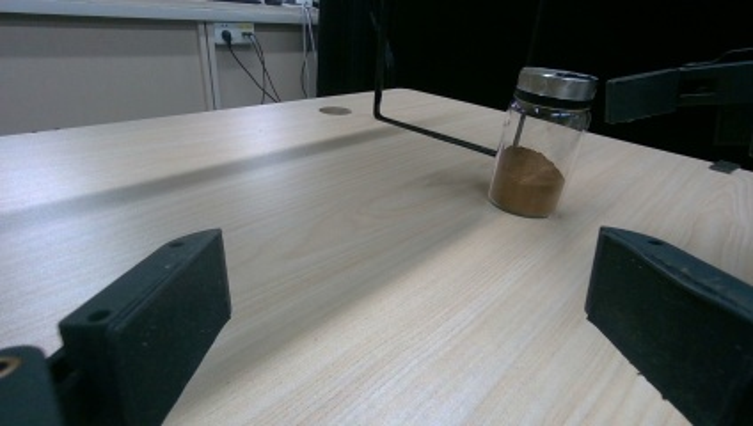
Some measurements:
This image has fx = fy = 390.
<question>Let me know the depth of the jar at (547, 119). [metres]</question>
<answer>Around 0.274 m</answer>
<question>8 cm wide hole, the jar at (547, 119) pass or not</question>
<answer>Yes</answer>
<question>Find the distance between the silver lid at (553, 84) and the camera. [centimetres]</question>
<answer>Around 26.1 cm</answer>
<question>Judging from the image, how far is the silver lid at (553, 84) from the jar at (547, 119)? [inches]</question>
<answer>Around 1.0 in</answer>
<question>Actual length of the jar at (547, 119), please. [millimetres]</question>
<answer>Around 107 mm</answer>
